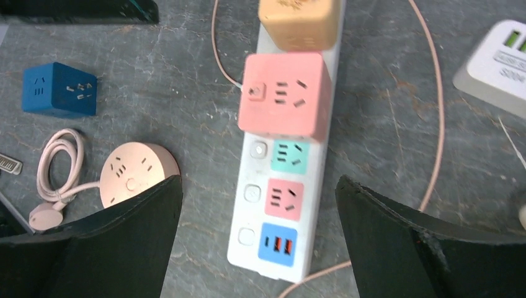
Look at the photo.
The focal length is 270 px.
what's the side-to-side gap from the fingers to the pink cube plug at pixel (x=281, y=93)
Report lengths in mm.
16 millimetres right.
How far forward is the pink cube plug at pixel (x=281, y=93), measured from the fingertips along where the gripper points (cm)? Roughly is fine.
Approximately 7 centimetres.
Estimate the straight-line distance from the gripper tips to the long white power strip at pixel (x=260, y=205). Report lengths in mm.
110 millimetres.
